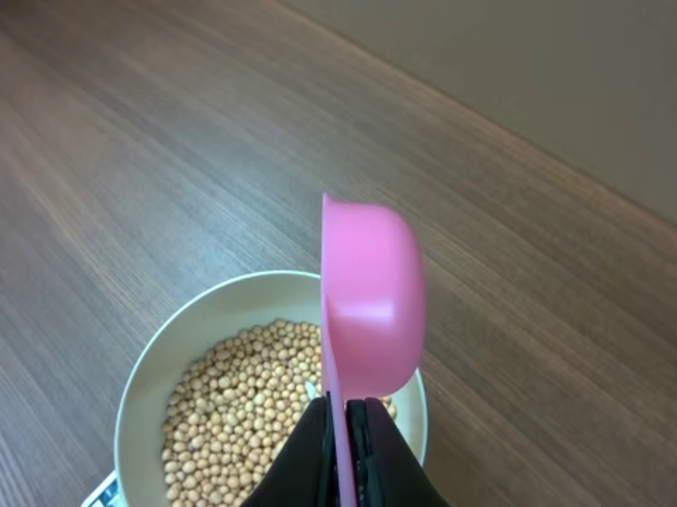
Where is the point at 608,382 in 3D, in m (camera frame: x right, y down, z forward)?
(0.201, 0.096, 0.333)

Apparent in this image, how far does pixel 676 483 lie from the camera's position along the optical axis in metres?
0.299

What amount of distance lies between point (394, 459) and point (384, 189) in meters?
0.380

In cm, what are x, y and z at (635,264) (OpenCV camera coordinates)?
(24.9, 0.9, 37.5)

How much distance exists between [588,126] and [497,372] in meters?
0.225

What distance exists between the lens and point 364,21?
0.500 metres

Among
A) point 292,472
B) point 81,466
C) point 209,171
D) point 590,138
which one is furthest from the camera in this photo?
point 209,171

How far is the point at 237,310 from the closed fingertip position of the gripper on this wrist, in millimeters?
216

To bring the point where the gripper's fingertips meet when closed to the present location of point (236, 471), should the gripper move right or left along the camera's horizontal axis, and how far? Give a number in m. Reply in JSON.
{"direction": "left", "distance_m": 0.063}

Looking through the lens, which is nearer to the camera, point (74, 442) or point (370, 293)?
point (370, 293)

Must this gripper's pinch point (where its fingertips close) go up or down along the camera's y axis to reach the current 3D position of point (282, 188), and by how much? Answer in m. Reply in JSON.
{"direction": "up", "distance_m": 0.098}

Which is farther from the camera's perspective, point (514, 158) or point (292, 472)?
point (514, 158)

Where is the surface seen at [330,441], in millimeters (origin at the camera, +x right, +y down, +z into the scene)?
(-1, 31, 76)

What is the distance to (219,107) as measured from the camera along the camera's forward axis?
503mm

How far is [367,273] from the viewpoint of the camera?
100 mm

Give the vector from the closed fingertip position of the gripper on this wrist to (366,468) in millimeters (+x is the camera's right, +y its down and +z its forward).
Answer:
(2, -3, -27)

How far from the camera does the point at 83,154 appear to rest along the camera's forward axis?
0.487m

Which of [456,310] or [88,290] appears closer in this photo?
[456,310]

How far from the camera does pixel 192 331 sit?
0.943 ft

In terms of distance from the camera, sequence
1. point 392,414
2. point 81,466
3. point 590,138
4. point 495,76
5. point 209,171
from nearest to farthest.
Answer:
point 392,414, point 81,466, point 590,138, point 495,76, point 209,171

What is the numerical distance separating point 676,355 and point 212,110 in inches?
19.20

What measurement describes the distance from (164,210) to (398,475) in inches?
16.75

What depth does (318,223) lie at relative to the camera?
42.1cm

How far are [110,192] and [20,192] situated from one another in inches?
3.84

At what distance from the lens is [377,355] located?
10.0cm

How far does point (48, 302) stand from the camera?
0.406 metres

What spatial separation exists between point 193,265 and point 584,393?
0.334m
